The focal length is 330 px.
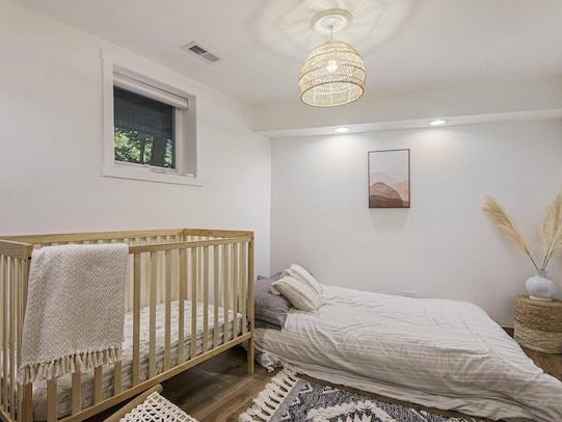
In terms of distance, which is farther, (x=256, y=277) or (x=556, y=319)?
(x=256, y=277)

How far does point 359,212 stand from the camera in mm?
3718

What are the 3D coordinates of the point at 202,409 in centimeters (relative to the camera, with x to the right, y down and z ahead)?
(-46, 114, 187)

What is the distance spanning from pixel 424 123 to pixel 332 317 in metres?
2.10

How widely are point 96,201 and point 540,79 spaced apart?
3633 mm

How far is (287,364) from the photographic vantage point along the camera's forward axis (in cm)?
236

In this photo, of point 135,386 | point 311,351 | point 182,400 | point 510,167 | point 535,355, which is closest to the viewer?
point 135,386

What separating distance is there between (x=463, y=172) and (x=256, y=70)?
2248mm

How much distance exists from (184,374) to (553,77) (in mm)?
3732

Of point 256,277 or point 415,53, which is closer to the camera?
point 415,53

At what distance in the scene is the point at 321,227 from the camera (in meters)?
3.87

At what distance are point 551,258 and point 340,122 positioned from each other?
2.26 meters

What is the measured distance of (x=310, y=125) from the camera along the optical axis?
353cm

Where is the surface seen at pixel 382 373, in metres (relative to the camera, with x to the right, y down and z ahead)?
(0.64, 1.03, 2.11)

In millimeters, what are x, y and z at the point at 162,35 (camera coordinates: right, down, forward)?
(-796, -1172, 2179)

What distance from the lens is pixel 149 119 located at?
2730 millimetres

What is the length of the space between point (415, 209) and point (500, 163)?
0.85 m

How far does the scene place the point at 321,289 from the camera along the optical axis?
3177 millimetres

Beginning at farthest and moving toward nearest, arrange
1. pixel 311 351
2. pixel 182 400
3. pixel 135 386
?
pixel 311 351 → pixel 182 400 → pixel 135 386

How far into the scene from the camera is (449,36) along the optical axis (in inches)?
88.0

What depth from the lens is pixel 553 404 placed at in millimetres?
1785

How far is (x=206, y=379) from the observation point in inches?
86.6

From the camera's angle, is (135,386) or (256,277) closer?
(135,386)
